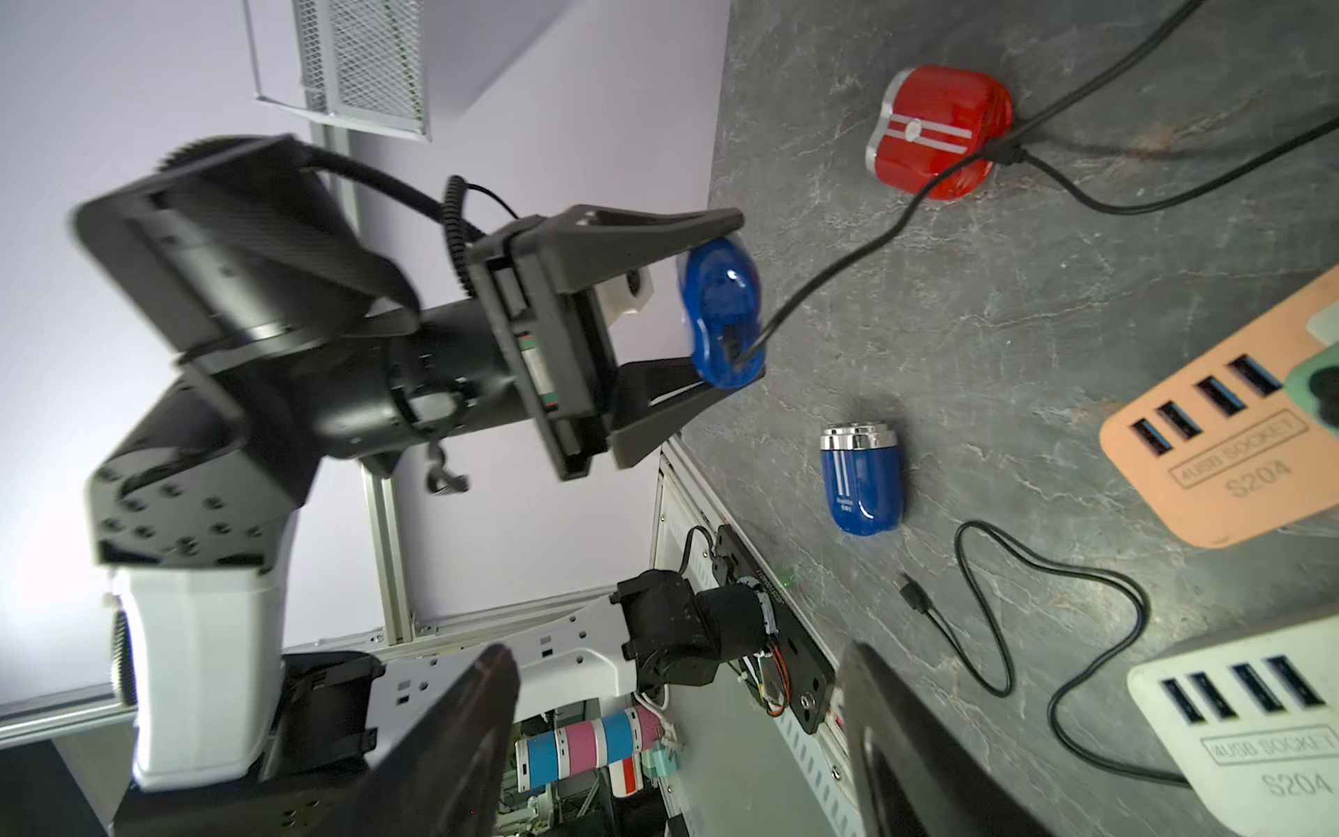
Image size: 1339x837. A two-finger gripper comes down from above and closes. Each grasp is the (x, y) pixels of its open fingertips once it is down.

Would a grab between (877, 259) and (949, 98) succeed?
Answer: No

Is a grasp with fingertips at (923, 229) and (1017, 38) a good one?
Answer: Yes

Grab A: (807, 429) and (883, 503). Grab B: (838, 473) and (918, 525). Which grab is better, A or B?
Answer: B

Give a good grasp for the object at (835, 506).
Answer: [[842, 418], [923, 515]]

